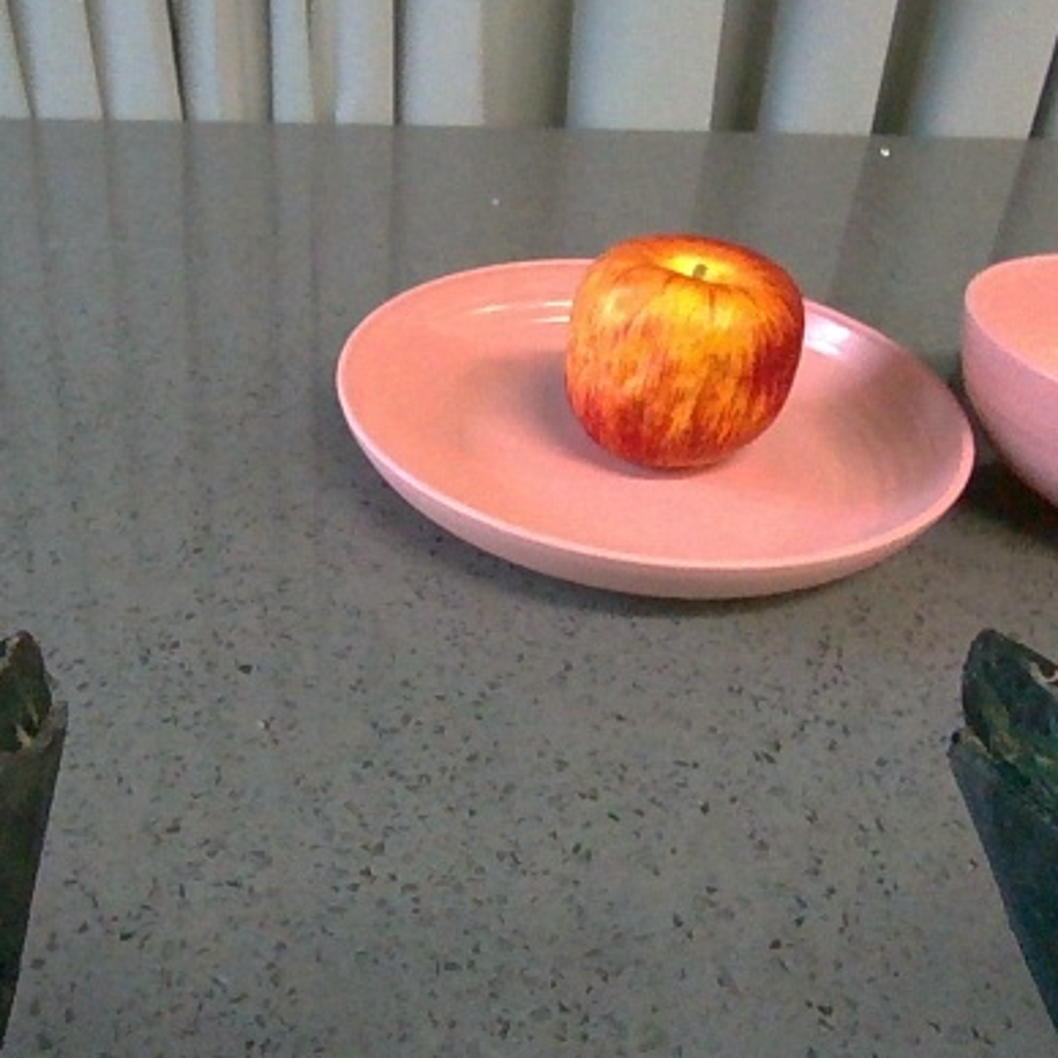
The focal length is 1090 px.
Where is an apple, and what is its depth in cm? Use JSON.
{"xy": [683, 342], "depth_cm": 30.0}
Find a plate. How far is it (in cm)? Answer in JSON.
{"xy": [448, 377], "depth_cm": 38.1}
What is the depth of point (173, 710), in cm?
25.5
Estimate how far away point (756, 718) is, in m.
0.255
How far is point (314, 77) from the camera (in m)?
0.700
